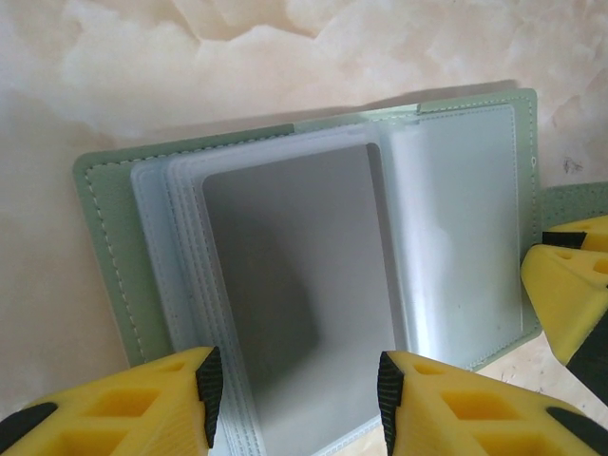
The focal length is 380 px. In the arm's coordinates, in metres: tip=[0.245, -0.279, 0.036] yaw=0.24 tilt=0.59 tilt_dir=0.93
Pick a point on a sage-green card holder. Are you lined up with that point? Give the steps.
Sage-green card holder: pixel (104, 247)
Spot straight below the gripper: (276, 346)
Offset right in the image ≈ -0.043 m
Offset up in the image ≈ 0.030 m
Image right, in the arm's axes = (cos(yaw), sin(yaw)) = (cos(0.24), sin(0.24)) = (0.971, 0.238)
Image up, in the arm's axes = (-sin(yaw), cos(yaw)) = (-0.238, 0.971)
Move = offset right · image right + offset up · image up = -0.043 · (0.971, 0.238) + 0.030 · (-0.238, 0.971) = (-0.049, 0.019) m
Goal = tip + move = (0.245, -0.279) + (-0.049, 0.019) = (0.196, -0.260) m
Length of the move = √((-0.049)² + 0.019²) = 0.053 m
Lined up (within 0.02 m)? 0.053 ≥ 0.02, so no
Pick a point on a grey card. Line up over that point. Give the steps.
Grey card: pixel (295, 275)
Spot straight below the gripper: (276, 346)
Offset right in the image ≈ 0.006 m
Offset up in the image ≈ 0.020 m
Image right, in the arm's axes = (cos(yaw), sin(yaw)) = (cos(0.24), sin(0.24)) = (0.971, 0.238)
Image up, in the arm's axes = (-sin(yaw), cos(yaw)) = (-0.238, 0.971)
Move = offset right · image right + offset up · image up = 0.006 · (0.971, 0.238) + 0.020 · (-0.238, 0.971) = (0.001, 0.021) m
Goal = tip + move = (0.245, -0.279) + (0.001, 0.021) = (0.246, -0.258) m
Length of the move = √(0.001² + 0.021²) = 0.021 m
Already lined up (within 0.02 m)? 0.021 ≥ 0.02, so no
